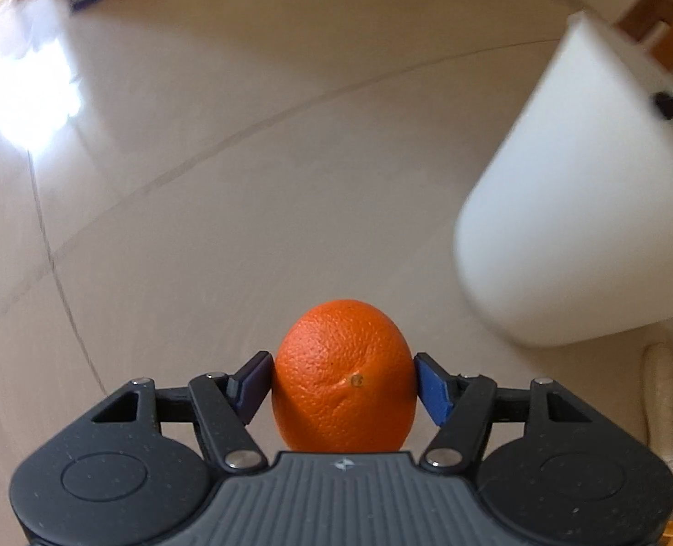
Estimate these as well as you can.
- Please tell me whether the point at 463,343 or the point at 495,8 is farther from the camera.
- The point at 495,8
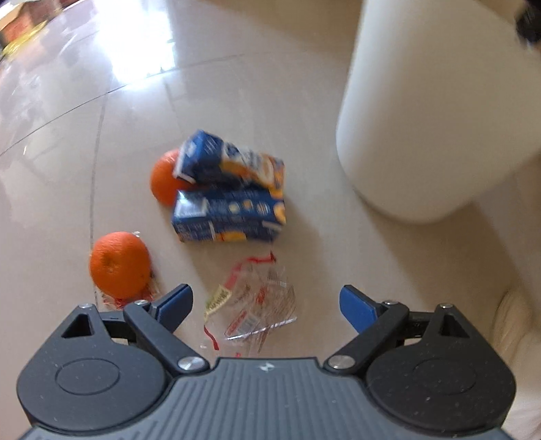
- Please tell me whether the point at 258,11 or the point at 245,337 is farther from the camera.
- The point at 258,11
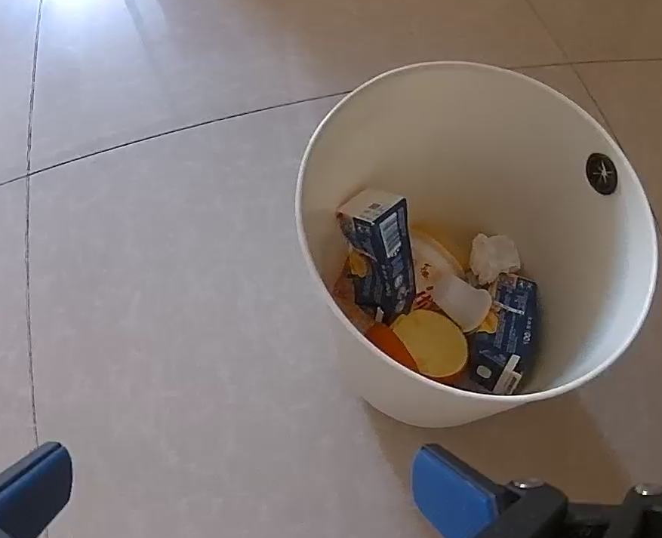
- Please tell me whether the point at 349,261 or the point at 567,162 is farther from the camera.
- The point at 349,261
